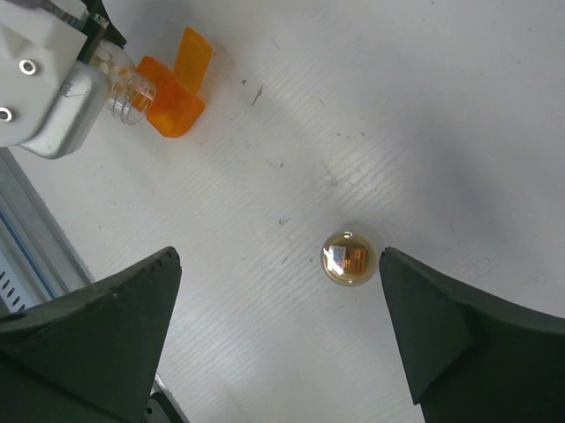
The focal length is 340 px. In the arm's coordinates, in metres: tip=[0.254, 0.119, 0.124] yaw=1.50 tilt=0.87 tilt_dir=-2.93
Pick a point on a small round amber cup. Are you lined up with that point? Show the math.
Small round amber cup: pixel (349, 257)
Spot straight below the gripper: (329, 229)
Error right in the picture ≈ 0.016 m
Error up in the picture ≈ -0.017 m
Picture right, in the arm's axes = (cos(yaw), sin(yaw)) = (cos(1.50), sin(1.50)) = (0.071, 0.997)
Picture up, in the arm's axes = (-sin(yaw), cos(yaw)) = (-0.997, 0.071)
Move = error right × picture right + error up × picture up = 0.016 × (0.071, 0.997) + (-0.017) × (-0.997, 0.071) = (0.018, 0.015) m
New position = tip + move = (0.254, 0.119) + (0.018, 0.015) = (0.272, 0.134) m
Distance to move = √(0.018² + 0.015²) = 0.023 m
Lined up (within 0.02 m)? 0.023 ≥ 0.02, so no
